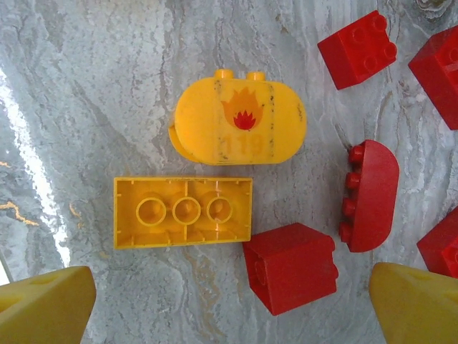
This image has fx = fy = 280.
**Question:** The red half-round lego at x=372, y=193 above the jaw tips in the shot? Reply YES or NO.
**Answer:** YES.

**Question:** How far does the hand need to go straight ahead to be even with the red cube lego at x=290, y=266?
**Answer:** That'd be 3.6 centimeters.

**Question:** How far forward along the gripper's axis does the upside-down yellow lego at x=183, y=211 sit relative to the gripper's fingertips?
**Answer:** About 4.5 centimeters, forward only.

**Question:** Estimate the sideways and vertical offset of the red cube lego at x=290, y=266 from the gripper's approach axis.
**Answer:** It's 2.9 centimeters to the right and 3.0 centimeters down.

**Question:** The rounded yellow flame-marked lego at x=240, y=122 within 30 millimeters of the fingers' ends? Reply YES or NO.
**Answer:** NO.

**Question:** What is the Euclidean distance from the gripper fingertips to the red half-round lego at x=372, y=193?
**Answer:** Something like 10.0 centimeters.

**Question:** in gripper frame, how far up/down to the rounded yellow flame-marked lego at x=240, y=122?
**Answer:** It's 3.9 centimeters up.

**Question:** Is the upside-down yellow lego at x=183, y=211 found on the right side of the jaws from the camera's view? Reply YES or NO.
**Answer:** NO.

